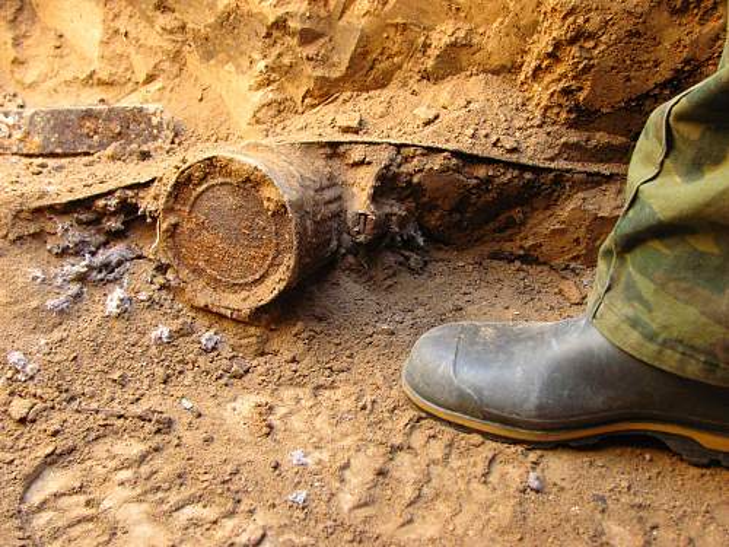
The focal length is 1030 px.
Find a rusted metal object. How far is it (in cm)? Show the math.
Pixel: (248, 226)
Edges: (168, 261), (338, 185)
Size in the image = sqrt((338 - 168)^2 + (261 - 185)^2) = 186 px
Real size ≈ 16.0 cm
Depth = focal length * real size / size in the image = 1030 * 16.0 / 186 = 88.6 cm
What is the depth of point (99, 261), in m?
0.920
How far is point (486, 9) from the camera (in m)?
0.963
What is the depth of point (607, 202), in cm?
97.0
